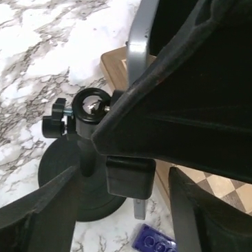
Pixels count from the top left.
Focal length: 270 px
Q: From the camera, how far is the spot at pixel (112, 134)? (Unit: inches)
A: ~4.4 in.
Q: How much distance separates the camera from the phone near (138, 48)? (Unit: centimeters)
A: ~9.5 cm.
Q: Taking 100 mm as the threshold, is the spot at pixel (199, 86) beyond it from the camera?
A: No.
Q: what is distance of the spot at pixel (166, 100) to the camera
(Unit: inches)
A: ~3.7 in.
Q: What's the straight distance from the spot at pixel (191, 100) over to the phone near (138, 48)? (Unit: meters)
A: ~0.026 m.
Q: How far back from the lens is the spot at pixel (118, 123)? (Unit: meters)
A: ~0.107 m.
